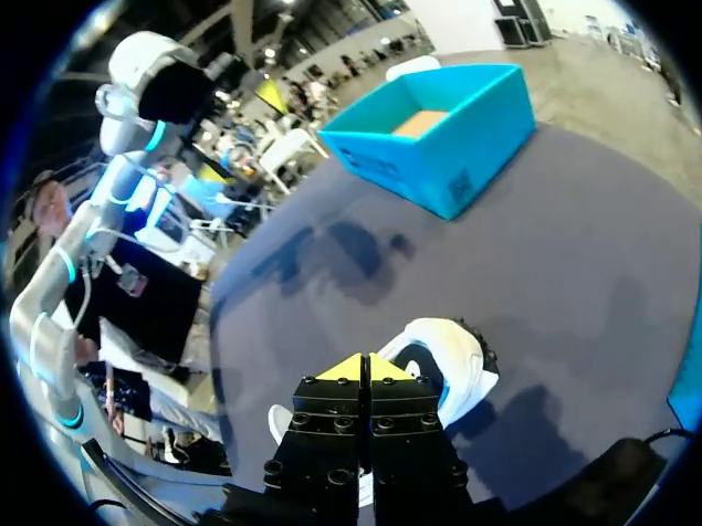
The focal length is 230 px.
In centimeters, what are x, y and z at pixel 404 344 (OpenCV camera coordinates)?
(4.1, 6.4, 17.3)

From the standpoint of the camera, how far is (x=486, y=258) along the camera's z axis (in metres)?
0.25

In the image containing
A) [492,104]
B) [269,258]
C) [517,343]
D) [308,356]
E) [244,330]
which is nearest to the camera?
[517,343]

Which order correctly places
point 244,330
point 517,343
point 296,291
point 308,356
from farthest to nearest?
point 244,330 > point 296,291 > point 308,356 > point 517,343

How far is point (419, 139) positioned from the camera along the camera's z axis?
0.725 feet

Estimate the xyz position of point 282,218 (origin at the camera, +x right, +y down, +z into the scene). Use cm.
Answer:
(-21.1, -13.7, 68.6)

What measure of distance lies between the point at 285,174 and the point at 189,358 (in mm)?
2794

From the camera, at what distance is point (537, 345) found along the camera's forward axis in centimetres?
16.8

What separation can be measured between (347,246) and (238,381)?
1.228 feet

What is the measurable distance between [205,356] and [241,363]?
1.253 ft

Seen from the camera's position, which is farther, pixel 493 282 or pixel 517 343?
pixel 493 282

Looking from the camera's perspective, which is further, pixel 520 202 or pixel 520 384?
pixel 520 202

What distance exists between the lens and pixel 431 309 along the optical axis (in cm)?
26.6

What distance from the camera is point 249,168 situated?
2604 millimetres

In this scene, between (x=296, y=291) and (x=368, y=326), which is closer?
(x=368, y=326)

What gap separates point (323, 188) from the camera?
0.62 meters

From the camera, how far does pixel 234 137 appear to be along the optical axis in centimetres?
254.5

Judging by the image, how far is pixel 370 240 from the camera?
1.297 feet

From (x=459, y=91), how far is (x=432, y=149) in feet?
1.07

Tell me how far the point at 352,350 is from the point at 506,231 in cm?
26.3

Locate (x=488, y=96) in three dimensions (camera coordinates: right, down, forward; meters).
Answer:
(0.181, -0.231, 0.215)

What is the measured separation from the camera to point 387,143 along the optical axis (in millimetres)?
273

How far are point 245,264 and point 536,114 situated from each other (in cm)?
88.9
